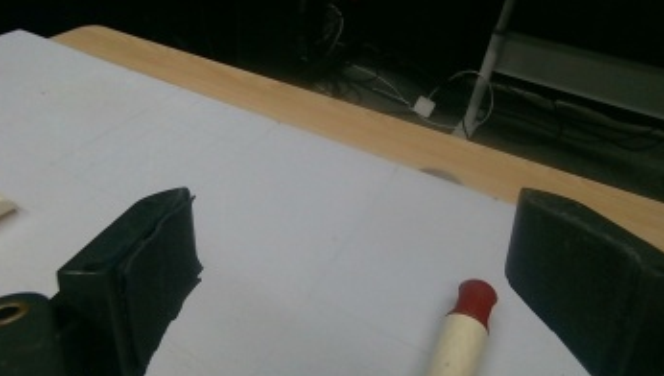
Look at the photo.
Query: Depth estimate for the surface at column 85, row 77, please. Reply in plain English.
Result: The depth is 43.4 cm.
Query: how far away is the surface at column 590, row 10 from the surface at column 599, row 73
Reply in plain English.
Result: Close to 20.3 cm.
Query: Taking 10 cm as the threshold, is the surface at column 306, row 373 beyond it from the camera?
Result: Yes.
Query: How much depth separates the surface at column 167, row 85 from the surface at column 599, row 73? Reply in plain English.
Result: Just about 94.7 cm.
Query: is the surface at column 192, row 16 closer than 100 cm to the camera
Result: No.
Query: How far off is the surface at column 590, row 10 from whoever took this picture? Reply in plain English.
Result: 130.9 cm, roughly.
Query: What's the depth of the surface at column 313, row 367 in this frame? Reply in plain English.
Result: It's about 21.6 cm away.
